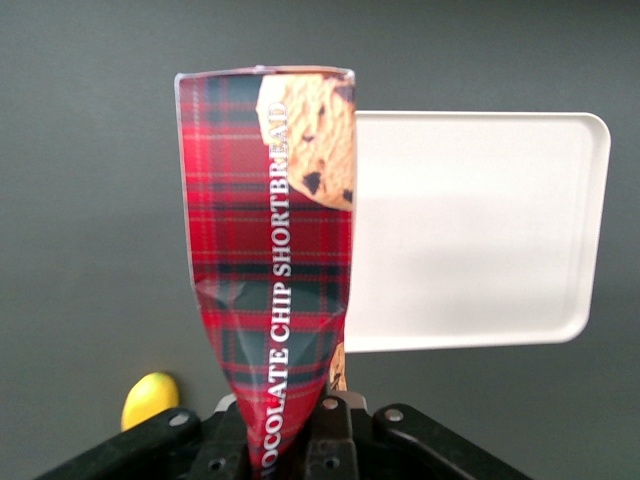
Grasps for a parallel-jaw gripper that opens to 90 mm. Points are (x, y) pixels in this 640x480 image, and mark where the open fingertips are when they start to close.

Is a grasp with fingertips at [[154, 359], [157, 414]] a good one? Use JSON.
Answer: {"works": true}

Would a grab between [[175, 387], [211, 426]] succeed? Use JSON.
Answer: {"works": false, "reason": "finger_hits_object"}

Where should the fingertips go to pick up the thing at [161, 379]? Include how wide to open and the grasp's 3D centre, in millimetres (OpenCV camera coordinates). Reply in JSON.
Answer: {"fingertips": [[117, 398], [185, 381]], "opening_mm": 78, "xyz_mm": [-193, 163, 435]}

